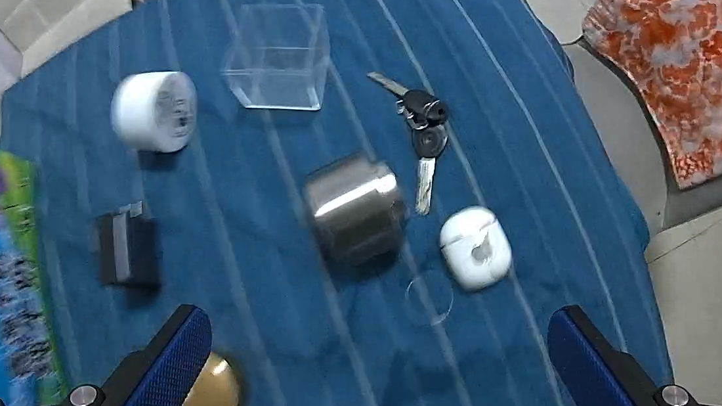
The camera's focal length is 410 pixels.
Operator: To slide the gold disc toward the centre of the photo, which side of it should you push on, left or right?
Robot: left
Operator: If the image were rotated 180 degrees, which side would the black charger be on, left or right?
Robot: right
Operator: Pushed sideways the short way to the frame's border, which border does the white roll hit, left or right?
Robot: left
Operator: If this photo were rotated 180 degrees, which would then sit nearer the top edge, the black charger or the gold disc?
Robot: the gold disc
